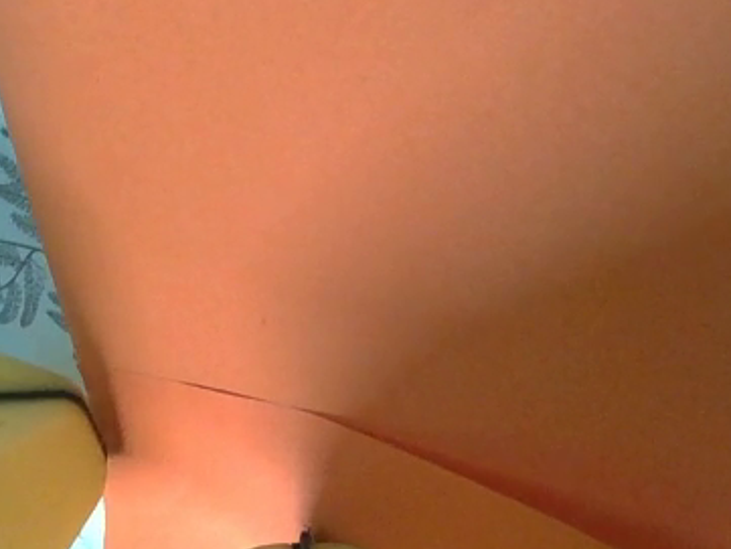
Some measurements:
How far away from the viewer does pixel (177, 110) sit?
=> 8.3 centimeters.
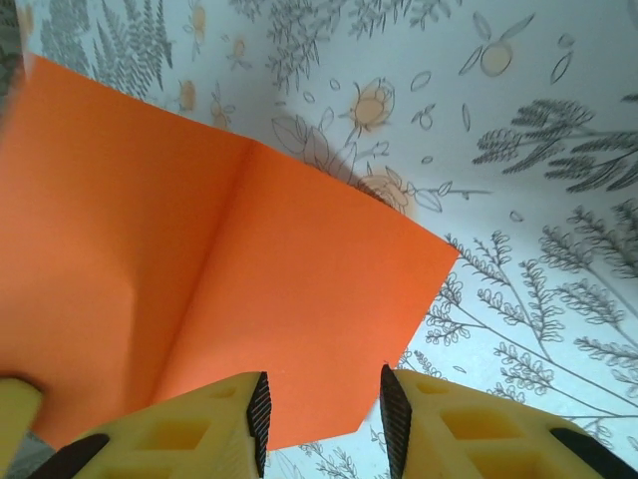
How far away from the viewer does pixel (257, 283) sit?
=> 15.5 centimeters.
